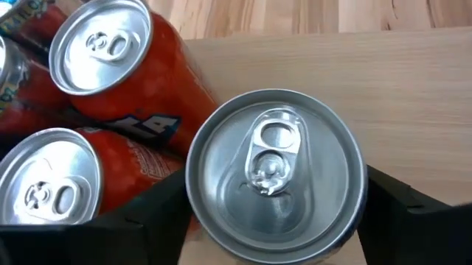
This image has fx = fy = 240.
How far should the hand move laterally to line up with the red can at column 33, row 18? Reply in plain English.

Maybe 0.113 metres to the left.

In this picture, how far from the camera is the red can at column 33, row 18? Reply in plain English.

0.119 metres from the camera.

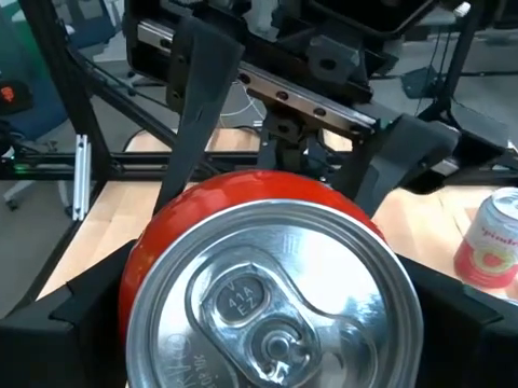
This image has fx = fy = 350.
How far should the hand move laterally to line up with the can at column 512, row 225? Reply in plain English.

Maybe 0.296 metres to the right.

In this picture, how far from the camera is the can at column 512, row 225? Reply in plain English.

0.371 metres from the camera.

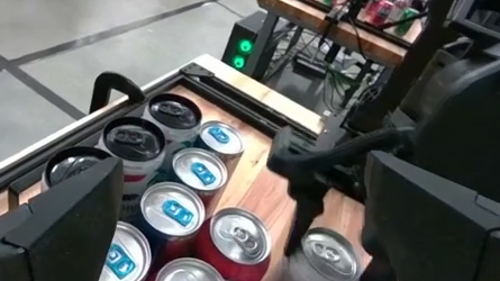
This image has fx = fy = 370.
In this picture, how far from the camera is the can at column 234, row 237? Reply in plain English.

0.298 metres from the camera.

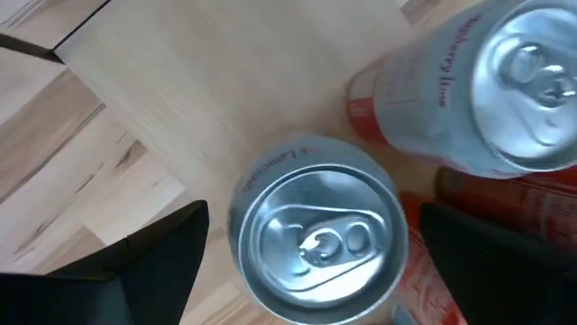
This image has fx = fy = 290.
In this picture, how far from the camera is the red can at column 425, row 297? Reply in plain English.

0.132 metres from the camera.

